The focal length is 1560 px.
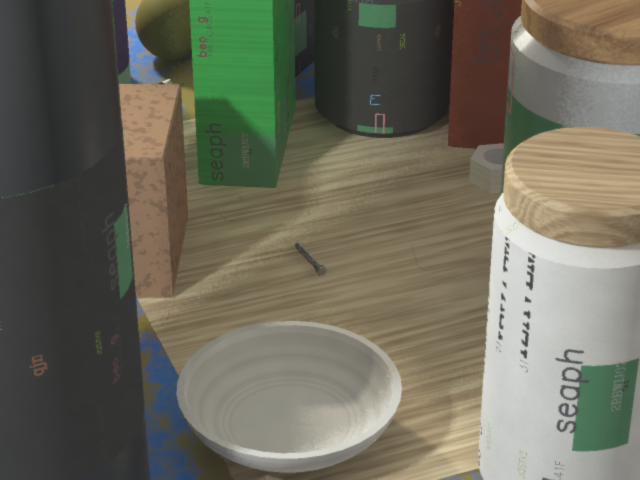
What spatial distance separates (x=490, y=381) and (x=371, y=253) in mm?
178

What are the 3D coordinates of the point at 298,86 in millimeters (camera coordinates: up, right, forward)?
(86, -12, 876)

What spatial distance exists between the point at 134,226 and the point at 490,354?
0.630ft

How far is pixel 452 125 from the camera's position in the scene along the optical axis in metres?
0.807

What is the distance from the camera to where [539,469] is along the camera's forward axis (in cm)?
55.4

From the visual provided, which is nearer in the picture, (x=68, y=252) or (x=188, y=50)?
(x=68, y=252)

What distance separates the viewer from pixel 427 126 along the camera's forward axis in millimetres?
822

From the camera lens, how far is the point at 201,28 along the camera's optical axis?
0.735 metres

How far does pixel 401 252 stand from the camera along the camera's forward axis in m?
0.728

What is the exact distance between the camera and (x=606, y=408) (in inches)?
21.10

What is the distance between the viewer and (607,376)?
528 mm

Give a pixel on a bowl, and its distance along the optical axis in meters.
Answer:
(289,395), 0.630 meters

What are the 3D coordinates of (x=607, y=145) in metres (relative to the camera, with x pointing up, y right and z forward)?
(0.032, 0.098, 0.533)

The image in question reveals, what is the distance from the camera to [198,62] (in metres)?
0.745

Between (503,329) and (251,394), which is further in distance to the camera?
(251,394)

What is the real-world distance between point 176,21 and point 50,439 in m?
0.405

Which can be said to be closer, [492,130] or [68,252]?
[68,252]
